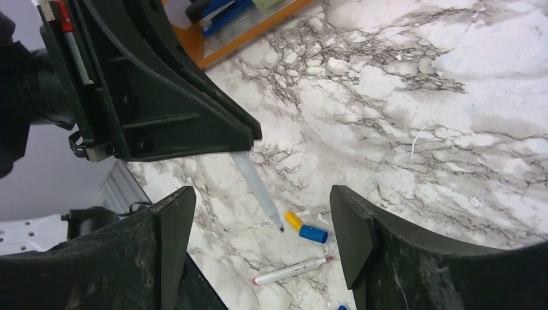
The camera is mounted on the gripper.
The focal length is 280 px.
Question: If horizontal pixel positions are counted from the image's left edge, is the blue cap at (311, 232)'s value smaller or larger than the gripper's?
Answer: Larger.

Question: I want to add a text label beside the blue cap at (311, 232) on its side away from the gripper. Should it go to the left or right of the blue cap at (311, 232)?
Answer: Right.

